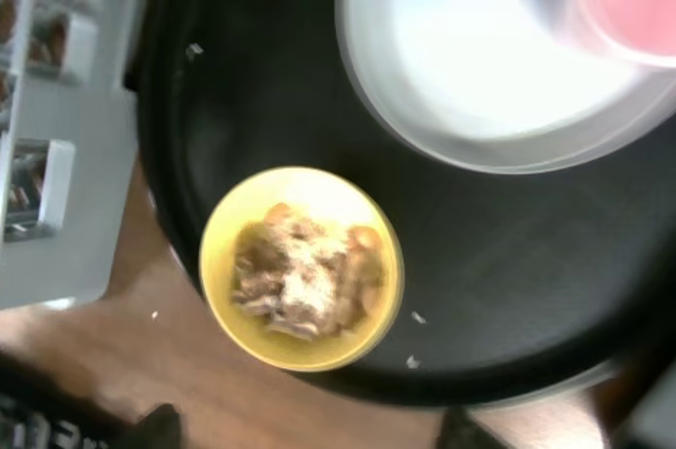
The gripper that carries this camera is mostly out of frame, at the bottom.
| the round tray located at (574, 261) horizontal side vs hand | right |
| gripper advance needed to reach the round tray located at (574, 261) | 0.179 meters |
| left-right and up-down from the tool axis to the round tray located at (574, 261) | 0.158 meters right, 0.045 meters down |
